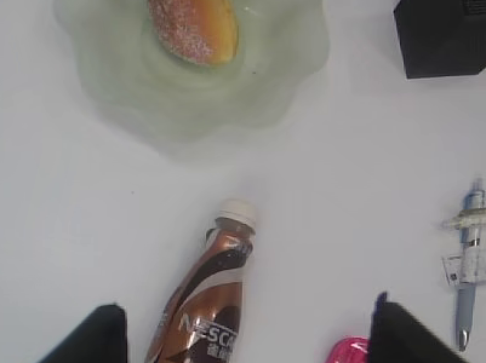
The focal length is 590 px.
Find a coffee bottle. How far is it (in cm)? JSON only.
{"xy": [201, 336], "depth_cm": 40.9}
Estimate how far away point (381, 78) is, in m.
0.546
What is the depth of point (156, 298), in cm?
46.8
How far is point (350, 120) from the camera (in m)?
0.531
